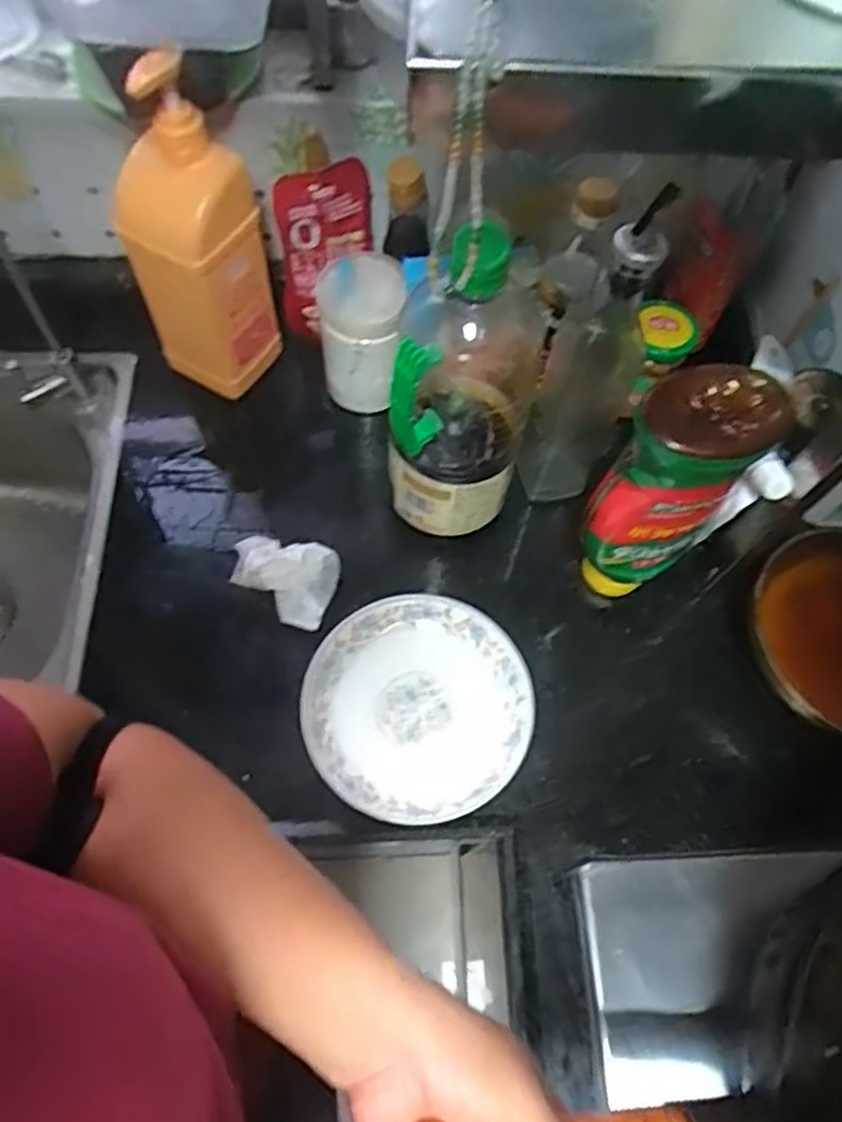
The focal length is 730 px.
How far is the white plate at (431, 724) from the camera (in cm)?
57.3
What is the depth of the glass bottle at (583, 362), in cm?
55.6
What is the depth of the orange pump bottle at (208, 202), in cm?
60.1
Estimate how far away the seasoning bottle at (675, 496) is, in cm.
53.6
